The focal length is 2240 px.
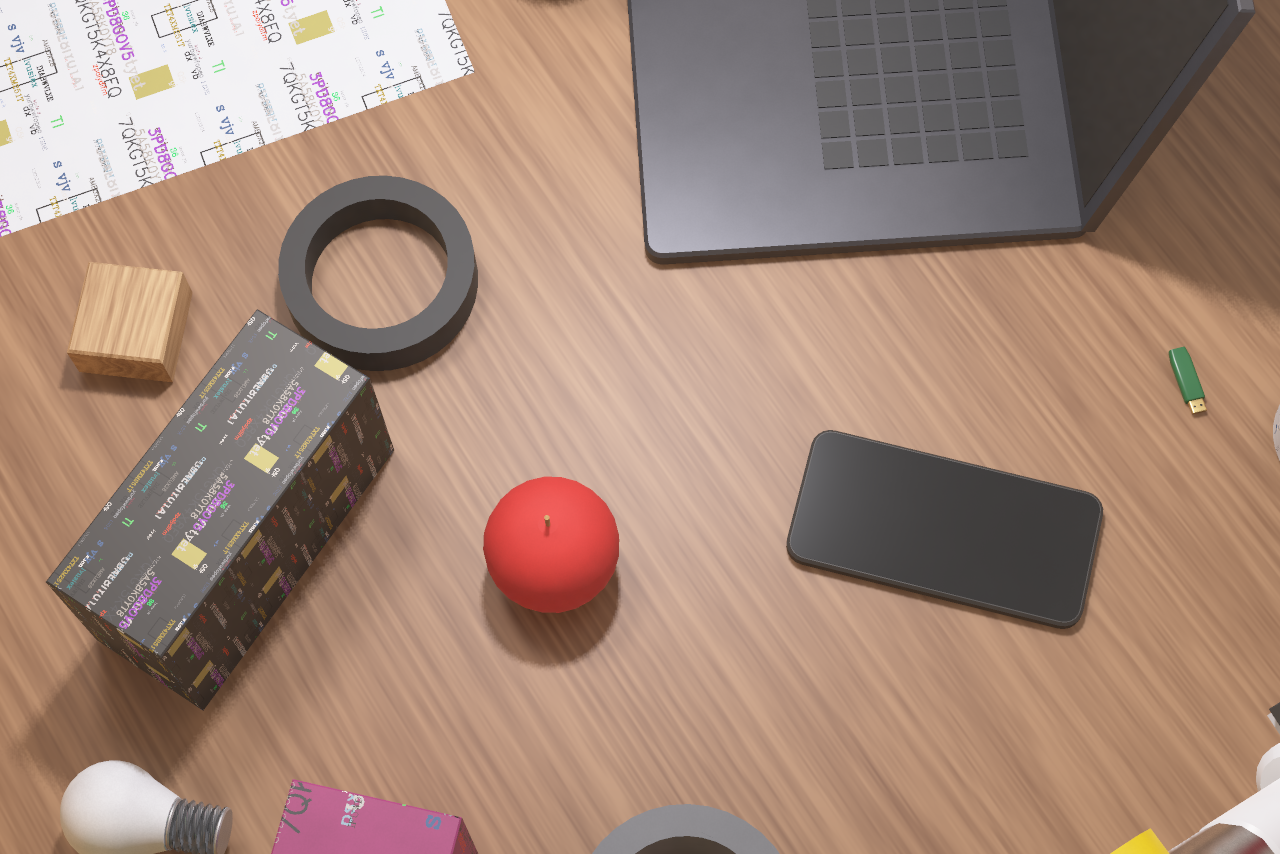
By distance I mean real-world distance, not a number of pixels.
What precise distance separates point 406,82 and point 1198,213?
442 millimetres

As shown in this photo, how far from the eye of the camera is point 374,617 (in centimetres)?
113.8

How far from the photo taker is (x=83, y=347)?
1164 millimetres

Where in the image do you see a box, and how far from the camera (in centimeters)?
(226, 509), 105.5 centimeters

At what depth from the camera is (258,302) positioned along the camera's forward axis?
120.4cm

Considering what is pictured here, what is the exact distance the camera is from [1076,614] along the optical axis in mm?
1124

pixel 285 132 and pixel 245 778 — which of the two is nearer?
pixel 245 778

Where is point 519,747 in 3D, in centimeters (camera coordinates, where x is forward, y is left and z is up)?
(111.2, 6.0, -15.9)

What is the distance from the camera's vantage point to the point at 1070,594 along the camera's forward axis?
3.699 ft

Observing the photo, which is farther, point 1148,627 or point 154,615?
point 1148,627

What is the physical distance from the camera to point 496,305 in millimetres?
1201

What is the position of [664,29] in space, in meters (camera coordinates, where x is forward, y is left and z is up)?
(1.247, -0.014, 0.222)

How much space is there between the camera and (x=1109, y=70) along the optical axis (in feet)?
3.79

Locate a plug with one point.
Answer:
(1187, 379)

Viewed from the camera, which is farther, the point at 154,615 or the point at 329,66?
the point at 329,66

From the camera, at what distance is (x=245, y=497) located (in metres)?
1.06

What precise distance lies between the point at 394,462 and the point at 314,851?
0.849ft

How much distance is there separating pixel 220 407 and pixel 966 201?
16.34 inches

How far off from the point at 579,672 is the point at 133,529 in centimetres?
23.3
